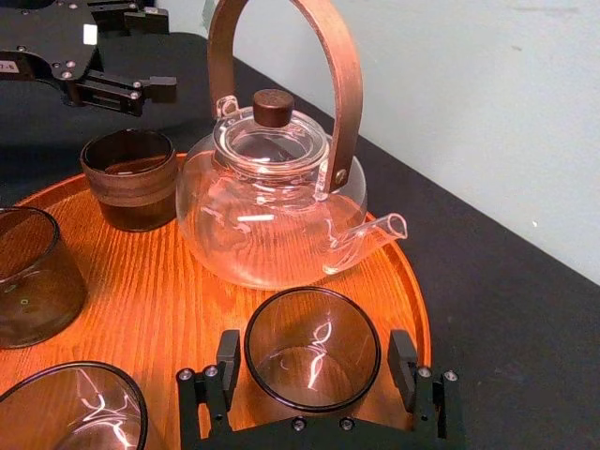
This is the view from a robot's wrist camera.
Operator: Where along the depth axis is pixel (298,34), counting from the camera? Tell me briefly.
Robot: About 504mm from the camera.
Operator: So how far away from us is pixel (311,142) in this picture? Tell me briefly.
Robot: It's 245mm away.
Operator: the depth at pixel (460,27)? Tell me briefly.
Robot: 325mm or so.
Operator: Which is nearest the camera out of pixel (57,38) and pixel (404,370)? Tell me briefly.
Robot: Should be pixel (404,370).
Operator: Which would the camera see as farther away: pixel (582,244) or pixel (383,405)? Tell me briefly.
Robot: It would be pixel (582,244).
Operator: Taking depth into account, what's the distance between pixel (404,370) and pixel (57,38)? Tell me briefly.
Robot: I'd say 309mm.
